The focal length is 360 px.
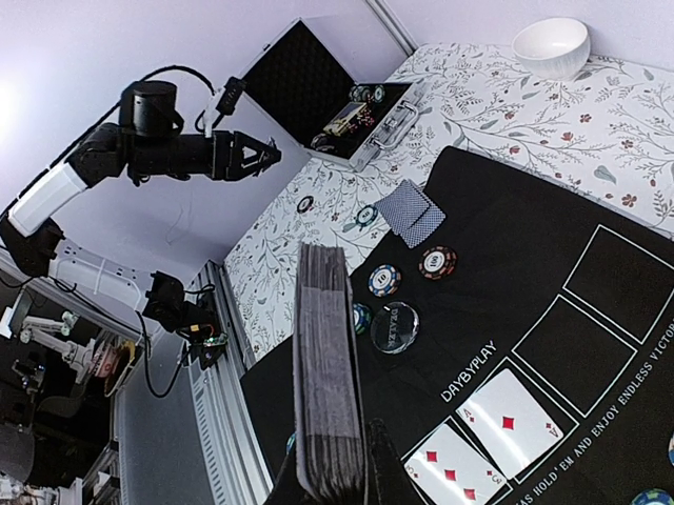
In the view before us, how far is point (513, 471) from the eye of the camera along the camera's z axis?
0.234 m

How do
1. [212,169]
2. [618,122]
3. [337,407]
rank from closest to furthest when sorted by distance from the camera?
1. [337,407]
2. [618,122]
3. [212,169]

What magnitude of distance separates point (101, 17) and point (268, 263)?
24.20 inches

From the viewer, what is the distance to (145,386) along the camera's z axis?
76.1 cm

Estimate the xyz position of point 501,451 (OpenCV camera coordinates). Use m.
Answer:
(0.138, 0.171, 0.251)

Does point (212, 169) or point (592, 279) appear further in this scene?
point (212, 169)

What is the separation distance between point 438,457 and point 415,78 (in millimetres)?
679

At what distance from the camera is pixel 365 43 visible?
75.6 cm

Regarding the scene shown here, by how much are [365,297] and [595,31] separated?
50.8 centimetres

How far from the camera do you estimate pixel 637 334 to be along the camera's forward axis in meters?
0.221

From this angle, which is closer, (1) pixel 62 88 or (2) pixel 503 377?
(2) pixel 503 377

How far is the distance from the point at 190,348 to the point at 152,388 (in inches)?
7.04

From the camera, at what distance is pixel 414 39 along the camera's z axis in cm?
75.8

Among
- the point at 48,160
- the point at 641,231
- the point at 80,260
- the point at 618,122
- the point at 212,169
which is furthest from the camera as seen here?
the point at 48,160

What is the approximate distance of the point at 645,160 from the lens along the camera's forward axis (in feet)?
0.924

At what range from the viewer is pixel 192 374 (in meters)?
0.640

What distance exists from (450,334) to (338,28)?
2.314 feet

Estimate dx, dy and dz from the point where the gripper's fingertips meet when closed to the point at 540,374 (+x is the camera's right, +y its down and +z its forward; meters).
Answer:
(0.175, 0.055, 0.173)

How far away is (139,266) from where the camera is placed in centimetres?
79.4

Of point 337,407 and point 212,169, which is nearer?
point 337,407

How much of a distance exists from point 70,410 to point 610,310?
8.302 ft

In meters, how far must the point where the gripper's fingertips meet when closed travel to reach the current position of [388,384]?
0.293

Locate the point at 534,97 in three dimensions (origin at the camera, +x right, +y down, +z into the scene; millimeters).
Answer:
(284, -223, 435)

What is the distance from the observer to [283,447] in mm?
400

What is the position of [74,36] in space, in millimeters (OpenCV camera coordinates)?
(-527, -427, 489)

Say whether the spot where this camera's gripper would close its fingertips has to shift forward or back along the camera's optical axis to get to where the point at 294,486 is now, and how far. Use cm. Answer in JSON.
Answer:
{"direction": "back", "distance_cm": 3.3}

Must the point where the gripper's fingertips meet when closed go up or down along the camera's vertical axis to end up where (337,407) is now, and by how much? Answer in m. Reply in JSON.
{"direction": "up", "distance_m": 0.021}
